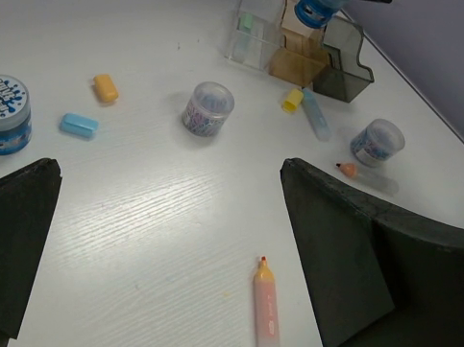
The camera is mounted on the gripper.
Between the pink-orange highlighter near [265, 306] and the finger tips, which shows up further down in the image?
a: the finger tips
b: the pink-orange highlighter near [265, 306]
b
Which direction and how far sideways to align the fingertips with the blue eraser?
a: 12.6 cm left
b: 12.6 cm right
a
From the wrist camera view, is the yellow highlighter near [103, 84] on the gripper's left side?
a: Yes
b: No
a
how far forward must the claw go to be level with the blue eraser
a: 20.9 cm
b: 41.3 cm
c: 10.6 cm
a
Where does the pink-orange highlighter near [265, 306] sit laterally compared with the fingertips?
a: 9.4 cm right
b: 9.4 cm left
a
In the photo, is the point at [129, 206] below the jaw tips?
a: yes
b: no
a
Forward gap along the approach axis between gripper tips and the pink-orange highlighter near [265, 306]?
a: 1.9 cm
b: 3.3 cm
a
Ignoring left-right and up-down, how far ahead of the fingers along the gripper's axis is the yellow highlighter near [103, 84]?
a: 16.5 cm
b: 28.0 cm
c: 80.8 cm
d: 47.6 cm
b
